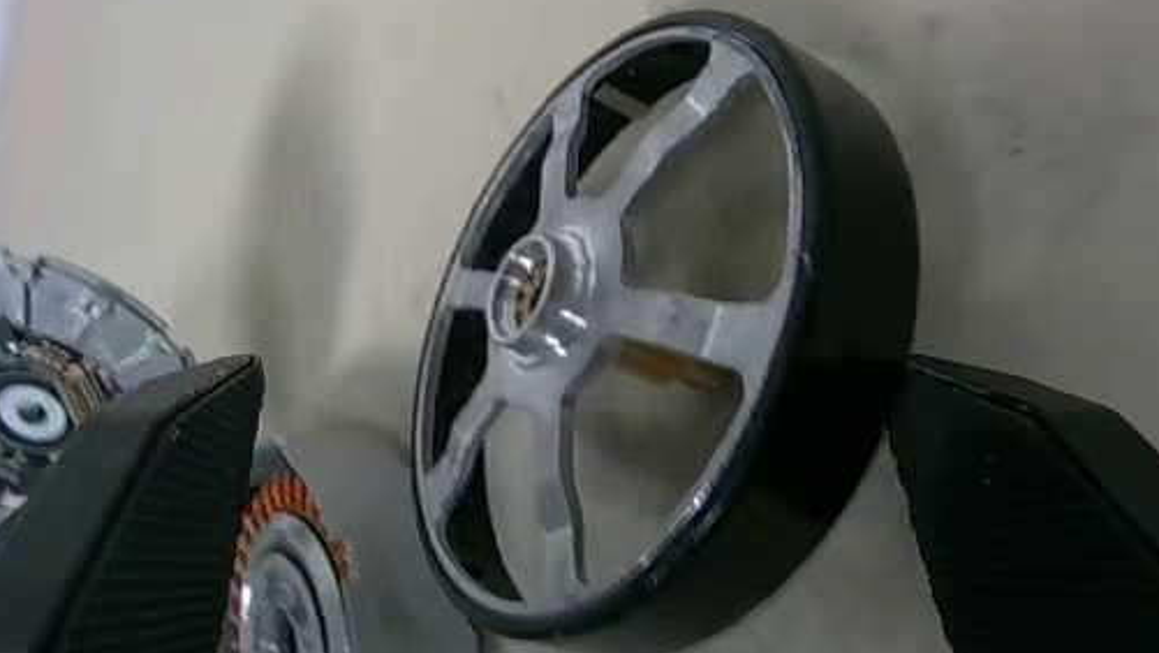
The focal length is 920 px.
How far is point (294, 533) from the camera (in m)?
0.18
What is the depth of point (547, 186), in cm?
12.7
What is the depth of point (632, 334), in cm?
9.9
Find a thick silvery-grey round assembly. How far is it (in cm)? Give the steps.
Pixel: (669, 334)
Endpoints: (567, 637), (769, 32)
Size in pixels = √((769 − 567)² + (637 − 32)²) = 638 px
Real size ≈ 6.7 cm
Distance from the camera = focal length × real size ÷ size in pixels = 920 × 6.7 ÷ 638 = 9.7 cm
